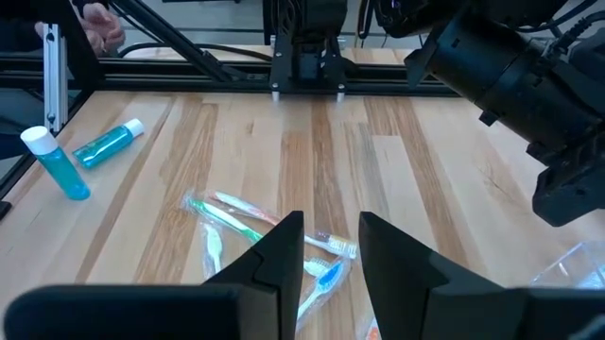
Give the along-axis distance from the fingertip plane to the blue toothbrush.

Approximately 14.4 cm

Which direction, up or down in its own view, must the hand go to point right at the blue toothbrush?

Down

gripper to the blue bottle seen at (39,140): go left or go right?

Left

Moving forward 15 cm along where it's aimed, does the hand stay short of the blue bottle seen at (39,140)? (yes/no)

Yes

